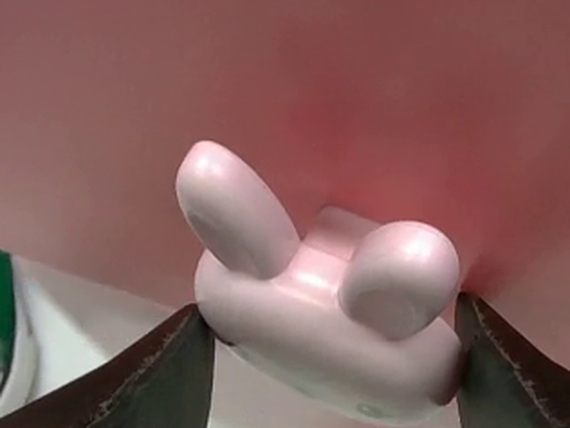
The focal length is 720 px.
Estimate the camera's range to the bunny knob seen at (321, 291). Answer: approx. 119 millimeters
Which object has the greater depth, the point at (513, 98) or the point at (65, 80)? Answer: the point at (65, 80)
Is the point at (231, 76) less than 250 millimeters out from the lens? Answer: yes
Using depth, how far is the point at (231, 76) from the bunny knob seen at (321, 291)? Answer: approx. 38 millimeters
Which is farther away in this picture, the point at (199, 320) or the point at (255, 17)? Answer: the point at (199, 320)
